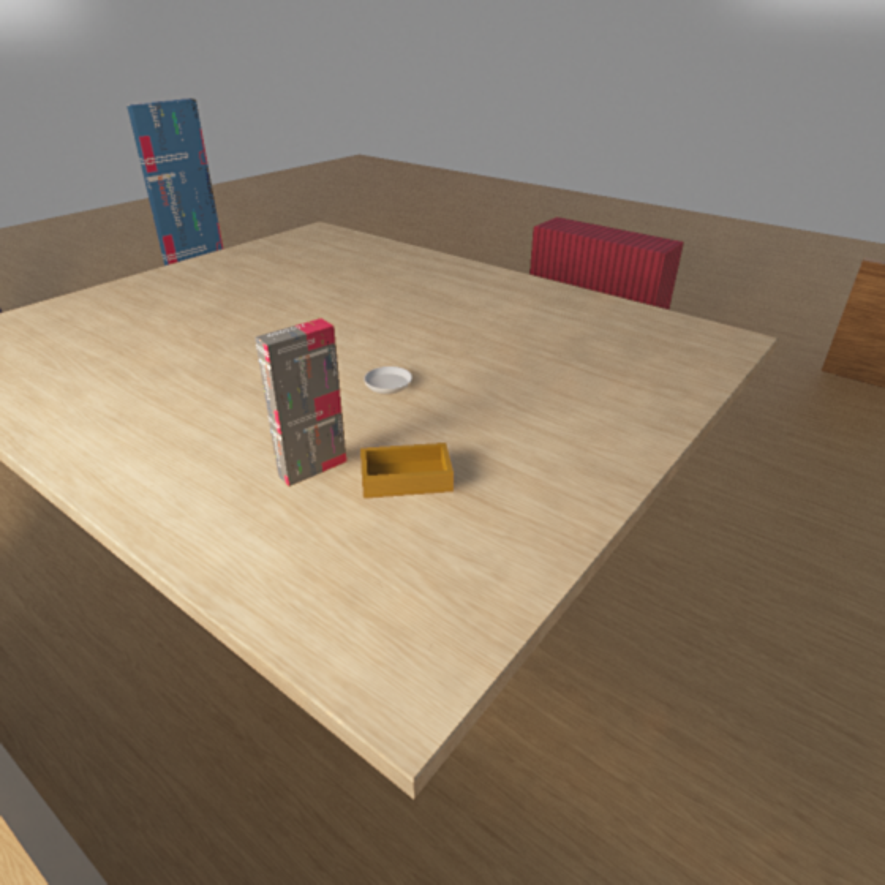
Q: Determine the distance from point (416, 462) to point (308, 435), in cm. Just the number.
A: 15.3
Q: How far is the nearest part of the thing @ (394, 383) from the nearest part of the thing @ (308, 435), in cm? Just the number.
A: 17.0
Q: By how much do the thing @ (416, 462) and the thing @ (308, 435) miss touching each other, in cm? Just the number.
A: 2.3
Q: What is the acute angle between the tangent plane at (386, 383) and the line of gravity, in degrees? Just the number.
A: 85
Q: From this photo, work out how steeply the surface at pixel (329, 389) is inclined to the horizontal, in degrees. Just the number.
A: 90
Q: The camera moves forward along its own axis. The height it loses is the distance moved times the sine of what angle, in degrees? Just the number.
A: 34
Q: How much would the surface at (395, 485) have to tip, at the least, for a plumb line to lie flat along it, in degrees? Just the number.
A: 1
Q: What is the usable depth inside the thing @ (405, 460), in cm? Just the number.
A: 2.4
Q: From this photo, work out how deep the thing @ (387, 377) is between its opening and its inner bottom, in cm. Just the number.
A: 1.1
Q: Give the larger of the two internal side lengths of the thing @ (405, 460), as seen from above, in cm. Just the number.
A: 10.4
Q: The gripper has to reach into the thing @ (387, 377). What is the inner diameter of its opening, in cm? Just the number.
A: 7.7
